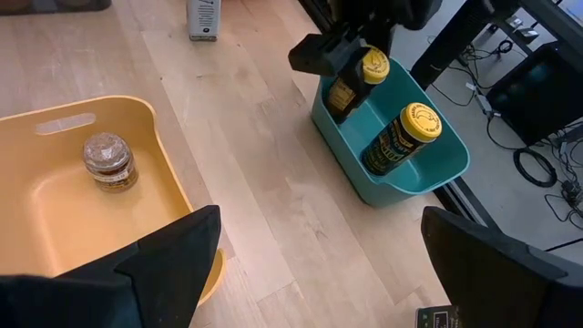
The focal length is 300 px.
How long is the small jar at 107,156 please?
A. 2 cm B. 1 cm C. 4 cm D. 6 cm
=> D
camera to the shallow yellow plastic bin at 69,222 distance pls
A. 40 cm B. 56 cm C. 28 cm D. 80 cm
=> C
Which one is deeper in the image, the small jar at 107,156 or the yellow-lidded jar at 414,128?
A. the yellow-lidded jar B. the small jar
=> A
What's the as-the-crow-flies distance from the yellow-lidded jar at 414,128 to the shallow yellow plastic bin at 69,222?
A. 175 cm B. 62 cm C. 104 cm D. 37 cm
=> D
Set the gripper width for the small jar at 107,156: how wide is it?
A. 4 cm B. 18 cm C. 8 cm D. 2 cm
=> A
